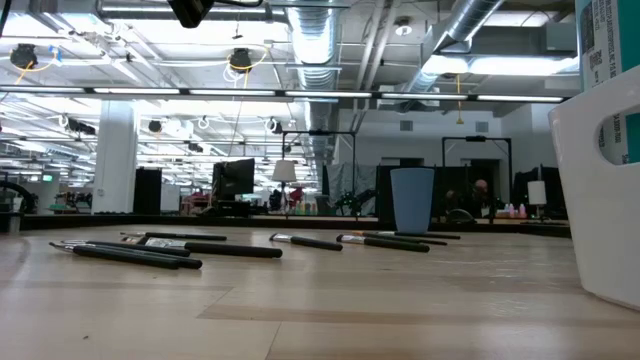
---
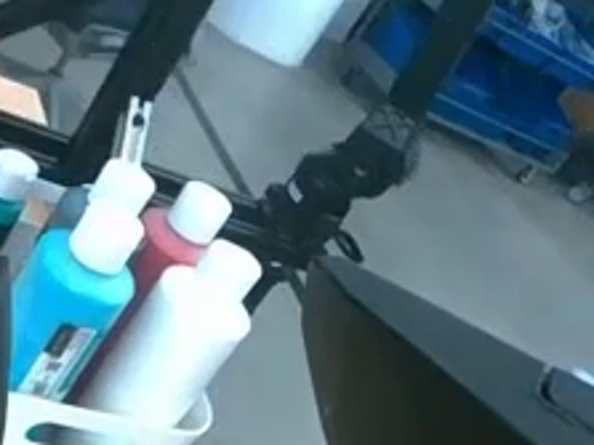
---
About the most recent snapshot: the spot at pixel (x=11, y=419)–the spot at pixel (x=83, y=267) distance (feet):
0.3
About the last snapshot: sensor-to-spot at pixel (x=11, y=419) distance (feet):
1.3
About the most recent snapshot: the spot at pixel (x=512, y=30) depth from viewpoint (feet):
15.3
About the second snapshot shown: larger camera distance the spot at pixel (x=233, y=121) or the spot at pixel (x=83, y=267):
spot at pixel (x=233, y=121)
